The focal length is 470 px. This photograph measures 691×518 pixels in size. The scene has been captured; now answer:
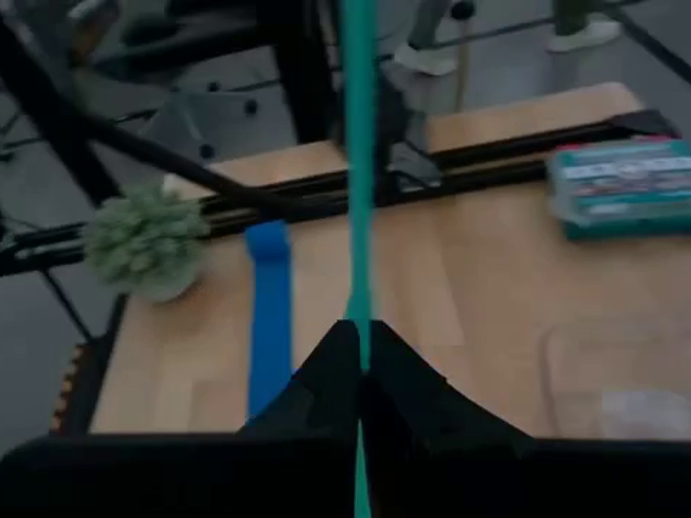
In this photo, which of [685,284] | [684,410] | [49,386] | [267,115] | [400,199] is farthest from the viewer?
[267,115]

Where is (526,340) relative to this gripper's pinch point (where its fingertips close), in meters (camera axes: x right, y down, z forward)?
(0.183, 0.065, 0.384)

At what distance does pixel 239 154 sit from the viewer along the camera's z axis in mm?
2042

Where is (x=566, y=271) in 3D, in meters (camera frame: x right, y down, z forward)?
(0.244, 0.014, 0.538)

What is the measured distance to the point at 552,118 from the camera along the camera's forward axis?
701 millimetres

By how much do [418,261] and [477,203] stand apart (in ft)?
0.395

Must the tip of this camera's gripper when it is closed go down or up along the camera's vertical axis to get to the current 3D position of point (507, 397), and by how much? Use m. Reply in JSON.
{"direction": "down", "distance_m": 0.114}

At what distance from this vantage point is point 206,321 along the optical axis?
579 mm

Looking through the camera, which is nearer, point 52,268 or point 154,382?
point 154,382

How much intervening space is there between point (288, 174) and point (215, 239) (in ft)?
0.507

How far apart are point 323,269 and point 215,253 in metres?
0.166

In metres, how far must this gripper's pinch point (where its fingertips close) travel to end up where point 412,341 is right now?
0.418

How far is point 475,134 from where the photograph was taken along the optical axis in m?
0.708

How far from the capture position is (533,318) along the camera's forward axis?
0.508 m

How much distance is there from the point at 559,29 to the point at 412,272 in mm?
2287

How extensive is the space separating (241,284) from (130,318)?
158 millimetres

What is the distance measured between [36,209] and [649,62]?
2842 mm

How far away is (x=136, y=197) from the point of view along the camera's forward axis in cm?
54.2

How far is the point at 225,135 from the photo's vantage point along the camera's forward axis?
215.9 centimetres

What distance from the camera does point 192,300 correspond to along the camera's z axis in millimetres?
605

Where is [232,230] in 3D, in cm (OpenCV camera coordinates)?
(-16.5, -4.1, 66.3)

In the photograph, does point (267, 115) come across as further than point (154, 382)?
Yes

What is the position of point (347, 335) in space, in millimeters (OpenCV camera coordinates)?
(0, 16, 95)

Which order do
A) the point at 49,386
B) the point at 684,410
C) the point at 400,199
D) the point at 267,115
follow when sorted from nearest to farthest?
the point at 684,410, the point at 400,199, the point at 49,386, the point at 267,115

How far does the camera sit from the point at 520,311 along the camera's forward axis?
1.695 feet

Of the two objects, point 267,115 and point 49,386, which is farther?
point 267,115

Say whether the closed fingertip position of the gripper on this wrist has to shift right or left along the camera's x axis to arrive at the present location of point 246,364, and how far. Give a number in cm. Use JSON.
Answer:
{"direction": "left", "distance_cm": 11.6}
